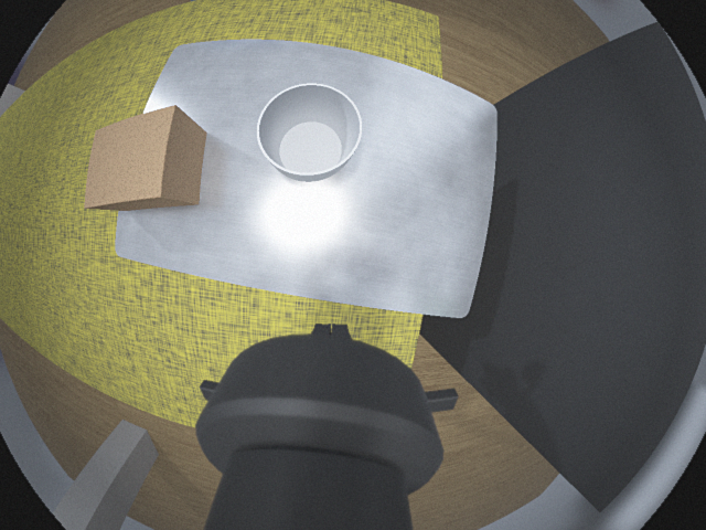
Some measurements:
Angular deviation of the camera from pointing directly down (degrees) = 12
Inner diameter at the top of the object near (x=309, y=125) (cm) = 10.4
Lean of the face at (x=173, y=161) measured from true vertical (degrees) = 0
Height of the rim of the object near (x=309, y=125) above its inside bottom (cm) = 7.6
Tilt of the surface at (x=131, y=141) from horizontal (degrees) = 0
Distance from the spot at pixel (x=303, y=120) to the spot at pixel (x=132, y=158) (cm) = 22.2
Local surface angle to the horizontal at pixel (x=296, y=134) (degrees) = 1
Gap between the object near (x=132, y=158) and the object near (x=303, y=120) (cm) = 10.0
